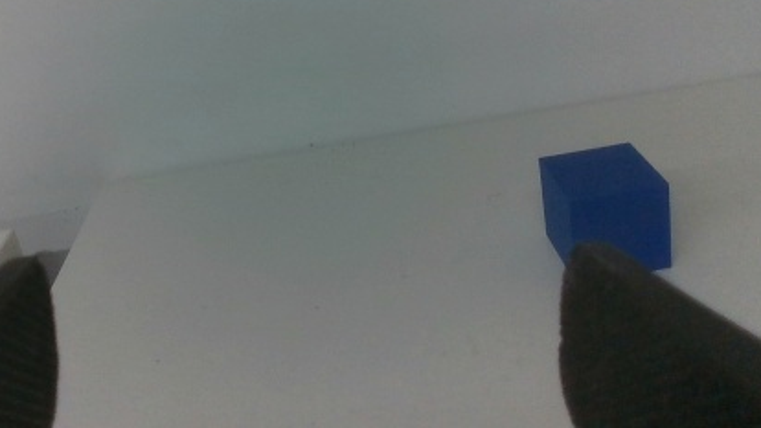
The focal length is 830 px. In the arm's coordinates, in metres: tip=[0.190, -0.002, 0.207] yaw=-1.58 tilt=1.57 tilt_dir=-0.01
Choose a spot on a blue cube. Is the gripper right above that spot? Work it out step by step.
Blue cube: pixel (605, 204)
Going straight down, the gripper lands: below the image
Error right in the image ≈ 0.135 m
Error up in the image ≈ 0.275 m
Image right, in the arm's axes = (cos(yaw), sin(yaw)) = (cos(-1.58), sin(-1.58)) = (-0.009, -1.000)
Image up, in the arm's axes = (-sin(yaw), cos(yaw)) = (1.000, -0.009)
Move = error right × image right + error up × image up = 0.135 × (-0.009, -1.000) + 0.275 × (1.000, -0.009) = (0.274, -0.137) m
Target = tip + move = (0.190, -0.002) + (0.274, -0.137) = (0.464, -0.139) m
Distance to move = √(0.274² + (-0.137)²) = 0.306 m
Lined up (within 0.02 m)? 0.306 ≥ 0.02, so no
